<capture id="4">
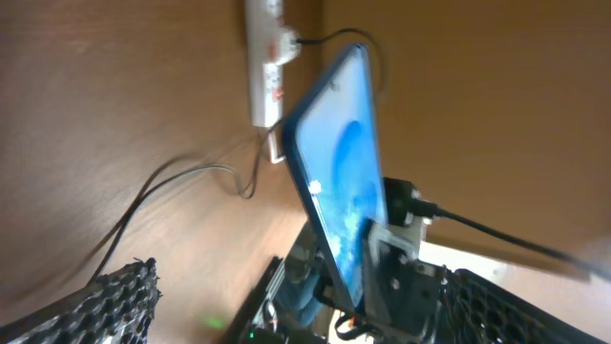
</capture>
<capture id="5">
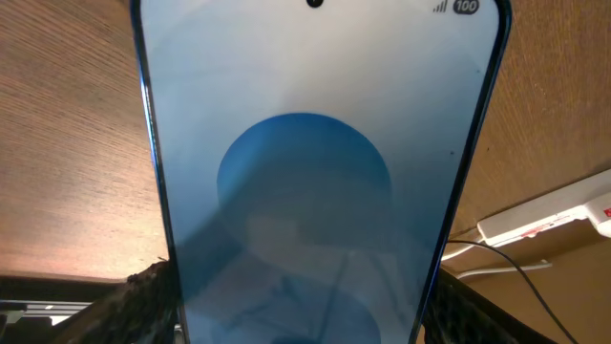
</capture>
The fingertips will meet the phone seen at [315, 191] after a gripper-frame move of 3mm right, 36mm up and 7mm back.
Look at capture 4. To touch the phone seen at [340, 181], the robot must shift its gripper 18mm right, 1mm up and 65mm forward.
